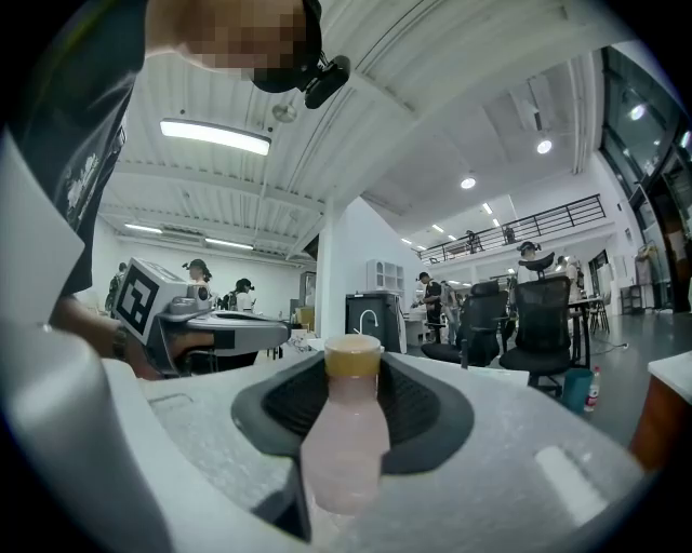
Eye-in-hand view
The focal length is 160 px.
I want to know how far the point at column 354, row 152 is from the camera. I need it in m. -> ~1.69 metres
Using depth, how far is the point at column 495, row 296 from the point at column 354, row 152? I need it in m. -> ~2.20 metres
Looking at this photo, what's the depth of the point at column 401, row 150? I need it in m. -> ~1.38 metres
Is the camera closer to the point at column 431, row 317 than to the point at column 467, row 197? -> Yes
From the camera's point of view, is the point at column 495, row 296 or the point at column 290, row 172 farther away? -> The point at column 290, row 172
